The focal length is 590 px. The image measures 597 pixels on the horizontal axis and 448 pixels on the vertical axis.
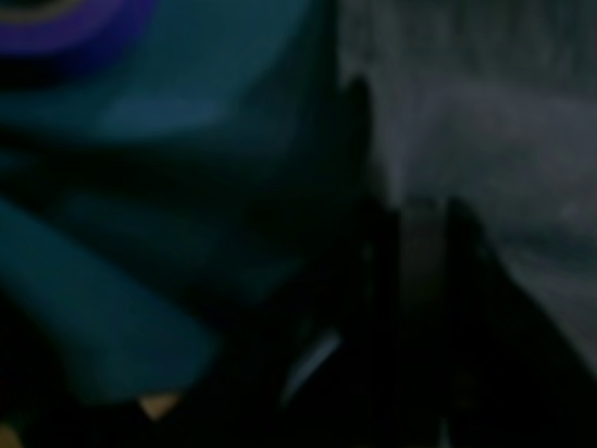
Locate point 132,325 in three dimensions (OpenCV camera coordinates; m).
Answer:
(-0.037, 0.024, 0.142)

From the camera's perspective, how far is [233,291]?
16.1 cm

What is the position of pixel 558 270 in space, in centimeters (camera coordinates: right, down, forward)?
(7.2, 1.2, 15.4)

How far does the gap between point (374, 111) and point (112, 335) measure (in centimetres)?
8.5

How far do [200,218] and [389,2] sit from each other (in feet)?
0.26

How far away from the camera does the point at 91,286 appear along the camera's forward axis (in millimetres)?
147

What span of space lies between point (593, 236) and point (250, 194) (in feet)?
0.31

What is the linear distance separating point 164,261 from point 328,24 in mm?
78

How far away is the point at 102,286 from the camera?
14.8 cm

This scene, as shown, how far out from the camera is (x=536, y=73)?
166mm

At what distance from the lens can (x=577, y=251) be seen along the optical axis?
0.15 m

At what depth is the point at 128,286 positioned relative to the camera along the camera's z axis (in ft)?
0.50

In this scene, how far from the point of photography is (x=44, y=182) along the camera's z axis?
164 mm

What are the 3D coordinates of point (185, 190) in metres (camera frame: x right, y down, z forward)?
(-0.028, -0.008, 0.165)

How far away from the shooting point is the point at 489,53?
0.17 meters

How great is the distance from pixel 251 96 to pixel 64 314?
0.07 meters

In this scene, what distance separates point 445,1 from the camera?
0.549 ft

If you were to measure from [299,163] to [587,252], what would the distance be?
0.08 meters
